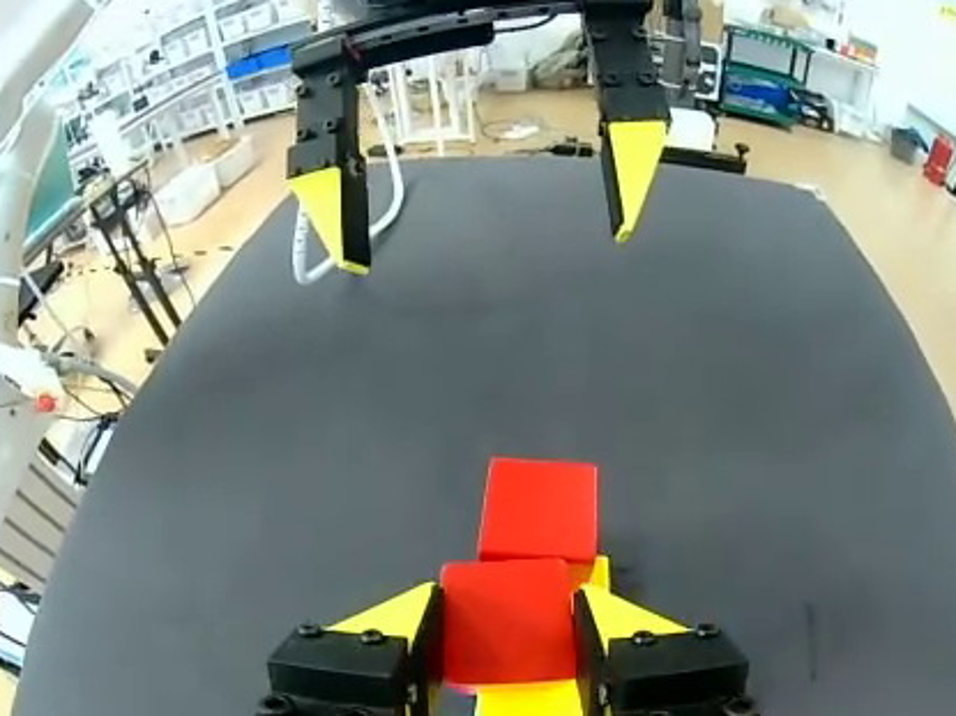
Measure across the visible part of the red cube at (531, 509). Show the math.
Actual span ≈ 2.9 cm
Edges: (484, 509), (597, 509)
Apparent span = 597 - 484 = 113 px
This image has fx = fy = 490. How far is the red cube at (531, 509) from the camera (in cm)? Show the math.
Distance = focal length · actual span / apparent span = 490 · 2.9 / 113 = 12.6 cm
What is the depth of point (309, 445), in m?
0.285
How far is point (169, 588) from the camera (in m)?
0.221
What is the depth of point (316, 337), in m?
0.347
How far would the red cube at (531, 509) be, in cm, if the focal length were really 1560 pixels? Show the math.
Distance = focal length · actual span / apparent span = 1560 · 2.9 / 113 = 40.0 cm
